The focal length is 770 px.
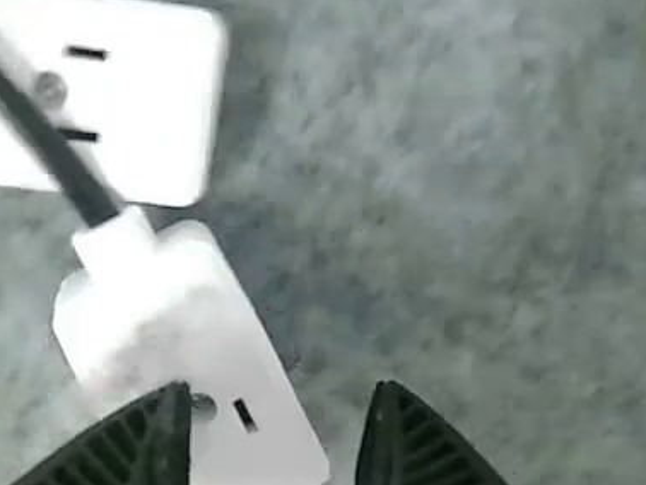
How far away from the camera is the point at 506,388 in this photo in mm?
160

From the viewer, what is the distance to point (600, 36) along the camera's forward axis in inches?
6.13

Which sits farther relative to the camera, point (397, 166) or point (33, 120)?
point (397, 166)

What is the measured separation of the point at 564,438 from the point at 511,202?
0.165 ft

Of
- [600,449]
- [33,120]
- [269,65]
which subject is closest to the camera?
[33,120]

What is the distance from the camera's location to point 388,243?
0.151 m

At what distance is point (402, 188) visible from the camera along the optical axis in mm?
151

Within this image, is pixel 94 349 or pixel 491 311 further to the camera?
pixel 491 311

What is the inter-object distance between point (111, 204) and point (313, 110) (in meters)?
0.042

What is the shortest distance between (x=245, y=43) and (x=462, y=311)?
2.61 inches

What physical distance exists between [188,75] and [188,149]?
0.012 meters

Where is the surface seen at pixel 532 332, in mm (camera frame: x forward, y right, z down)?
(160, 41, 18)

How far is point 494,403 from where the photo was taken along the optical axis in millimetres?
160

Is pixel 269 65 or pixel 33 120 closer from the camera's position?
pixel 33 120

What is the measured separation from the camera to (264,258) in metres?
0.146

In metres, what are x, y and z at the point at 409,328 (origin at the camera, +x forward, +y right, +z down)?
(0.154, 0.017, 0.017)

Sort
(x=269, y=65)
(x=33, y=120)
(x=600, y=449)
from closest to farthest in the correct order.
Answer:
(x=33, y=120) → (x=269, y=65) → (x=600, y=449)

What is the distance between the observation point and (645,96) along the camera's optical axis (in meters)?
0.159

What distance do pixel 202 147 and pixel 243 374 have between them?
41 millimetres

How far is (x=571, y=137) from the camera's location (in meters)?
0.157

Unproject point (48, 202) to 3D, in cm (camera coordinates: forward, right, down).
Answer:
(13.6, -4.9, -0.7)

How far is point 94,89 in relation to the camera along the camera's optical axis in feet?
0.407

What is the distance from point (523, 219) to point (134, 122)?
7.8cm
